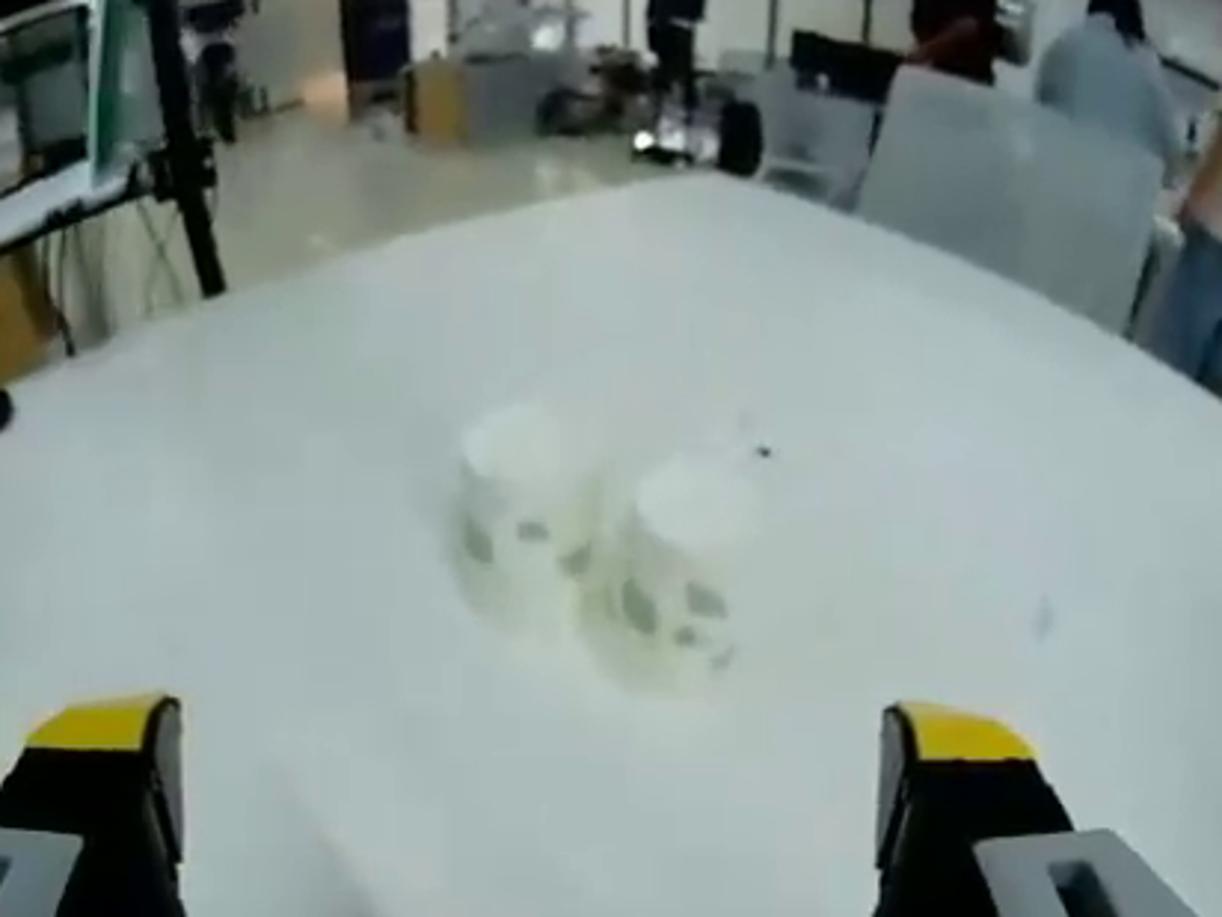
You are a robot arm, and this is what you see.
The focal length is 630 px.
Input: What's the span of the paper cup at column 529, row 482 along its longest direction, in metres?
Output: 0.100 metres.
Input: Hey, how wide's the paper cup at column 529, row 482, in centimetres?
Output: 5.4 centimetres.
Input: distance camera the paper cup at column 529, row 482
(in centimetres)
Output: 23.3 centimetres.
